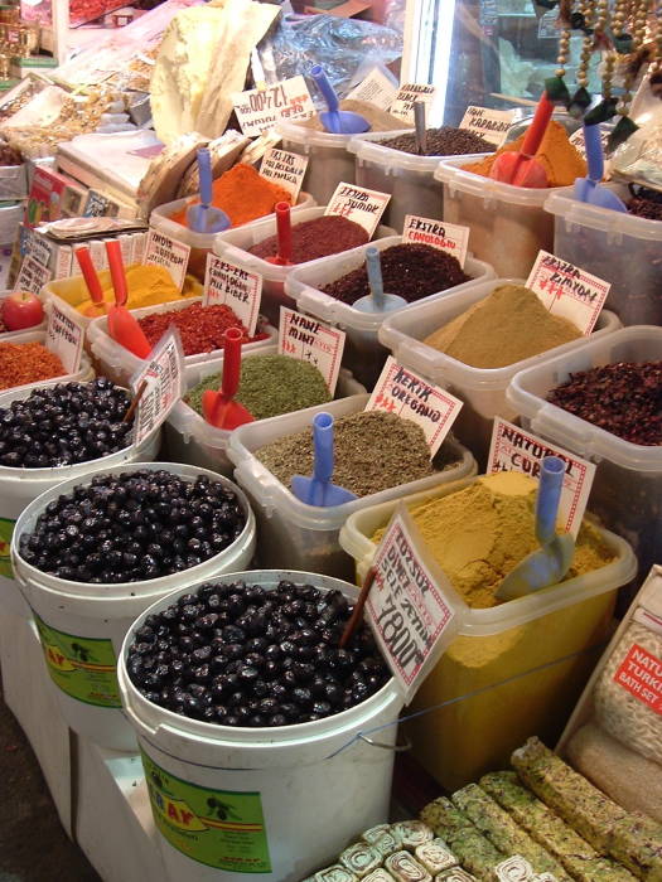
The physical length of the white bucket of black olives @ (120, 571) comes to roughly 0.3 meters.
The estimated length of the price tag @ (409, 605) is 0.2 meters.
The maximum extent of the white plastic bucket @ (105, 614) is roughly 0.3 meters.
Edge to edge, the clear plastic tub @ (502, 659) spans 0.3 meters.
